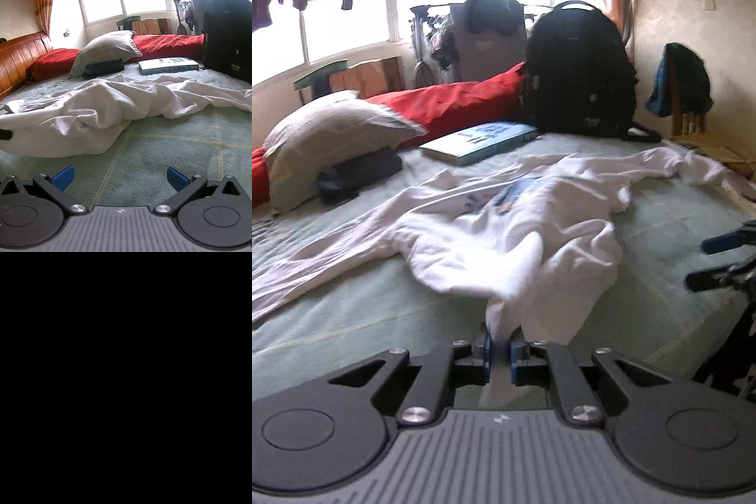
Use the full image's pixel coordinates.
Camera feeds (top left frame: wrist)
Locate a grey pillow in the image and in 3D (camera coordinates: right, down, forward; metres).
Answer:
[106,48], at (-0.107, -0.445, 0.733)

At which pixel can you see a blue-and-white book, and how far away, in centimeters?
[167, 65], 57.1 centimeters

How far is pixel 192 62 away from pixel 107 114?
1.794 feet

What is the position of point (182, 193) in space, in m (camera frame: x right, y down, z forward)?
(0.030, 0.036, 0.067)

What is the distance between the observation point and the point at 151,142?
230 mm

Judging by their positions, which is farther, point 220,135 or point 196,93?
point 196,93

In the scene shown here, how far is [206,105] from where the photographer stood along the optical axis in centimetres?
27.4

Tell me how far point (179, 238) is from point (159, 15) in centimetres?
266.5

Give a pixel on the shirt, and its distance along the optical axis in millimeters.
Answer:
[116, 100], 231 millimeters

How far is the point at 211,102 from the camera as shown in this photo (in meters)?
0.272

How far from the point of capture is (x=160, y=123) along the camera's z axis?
0.864ft

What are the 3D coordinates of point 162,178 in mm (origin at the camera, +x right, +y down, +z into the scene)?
(49, 69, 177)

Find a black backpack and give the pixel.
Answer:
[236,42]

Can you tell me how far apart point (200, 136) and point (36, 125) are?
27.3 centimetres

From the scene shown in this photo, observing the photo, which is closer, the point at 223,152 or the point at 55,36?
the point at 223,152

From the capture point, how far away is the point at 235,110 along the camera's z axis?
0.263 meters

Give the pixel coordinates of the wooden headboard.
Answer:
(0, 64)

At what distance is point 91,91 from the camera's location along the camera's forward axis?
23.7 centimetres

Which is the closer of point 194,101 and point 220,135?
point 220,135

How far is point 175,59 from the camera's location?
631mm

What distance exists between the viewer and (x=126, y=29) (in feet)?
5.463

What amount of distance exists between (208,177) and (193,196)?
0.126 m
